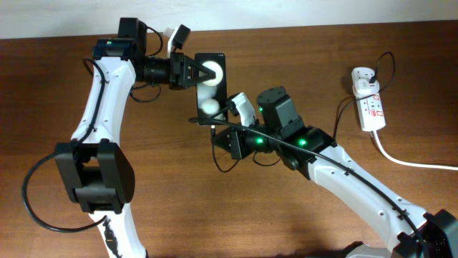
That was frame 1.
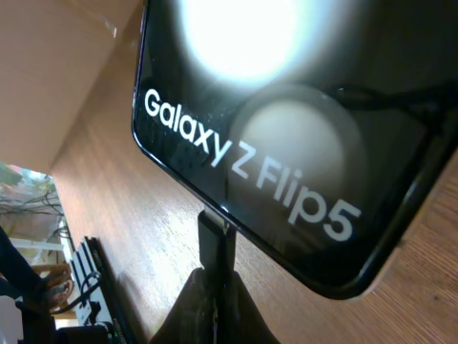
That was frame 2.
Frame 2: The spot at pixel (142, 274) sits 43.1 cm from the camera.
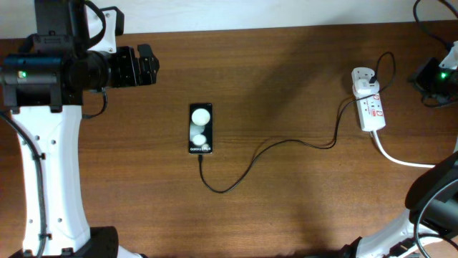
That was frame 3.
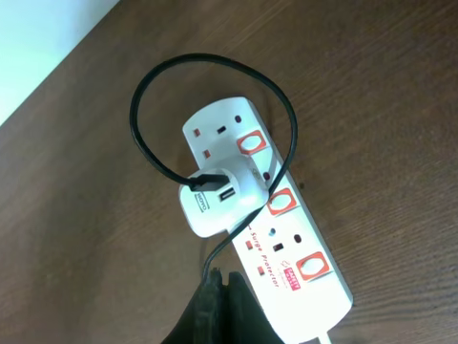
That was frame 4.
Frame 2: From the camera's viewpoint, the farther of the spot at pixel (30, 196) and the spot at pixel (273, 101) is the spot at pixel (30, 196).
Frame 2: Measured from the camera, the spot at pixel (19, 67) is 65.3 cm away.
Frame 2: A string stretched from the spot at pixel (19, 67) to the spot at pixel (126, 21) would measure 25.8 cm.
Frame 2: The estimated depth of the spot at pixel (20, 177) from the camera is 210.9 cm.
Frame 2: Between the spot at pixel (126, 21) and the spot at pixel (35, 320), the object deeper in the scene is the spot at pixel (126, 21).
